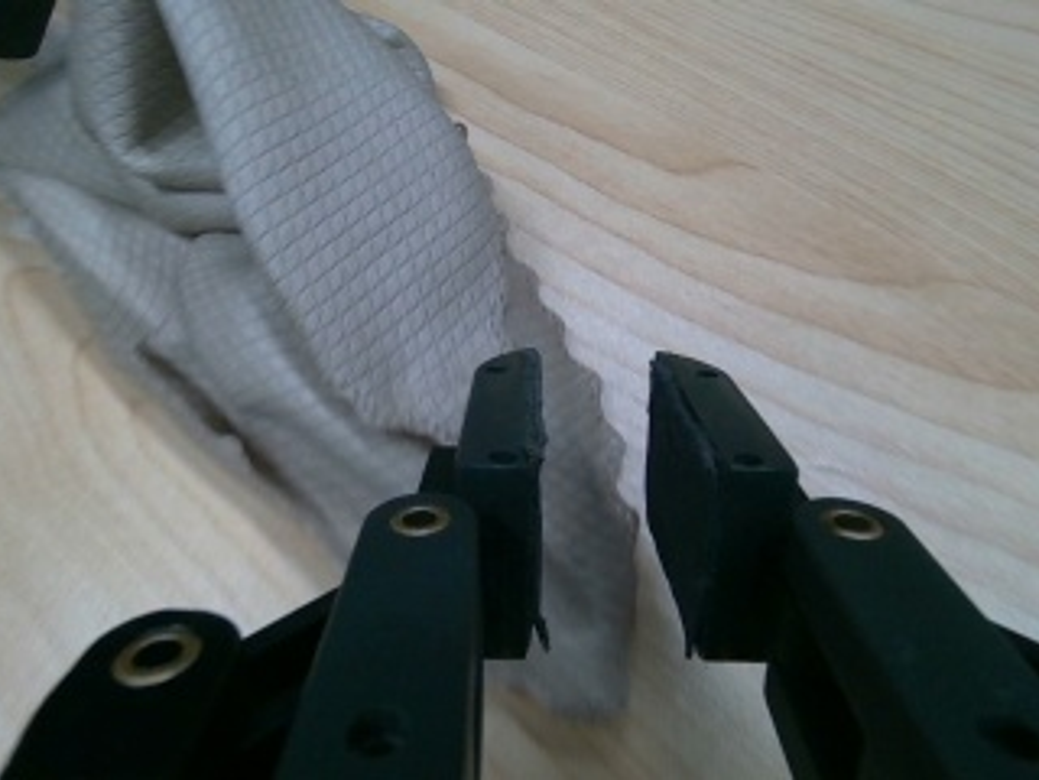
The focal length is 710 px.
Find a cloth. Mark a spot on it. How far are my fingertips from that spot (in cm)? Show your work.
Where the fingertips would meet: pixel (593, 444), depth ≈ 11.2 cm
Cloth: pixel (316, 320), depth ≈ 11.4 cm
Forward = object depth - fingertip depth = 11.4 - 11.2 = 0.2 cm
Right of the fingertips ≈ -4.5 cm
Down from the fingertips ≈ -2.0 cm
Total distance = √(forward² + right² + down²) = √(0.2² + (-4.5)² + (-2.0)²) = 4.9 cm
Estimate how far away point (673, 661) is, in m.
0.113
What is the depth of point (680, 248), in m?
0.152
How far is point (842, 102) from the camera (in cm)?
17.3
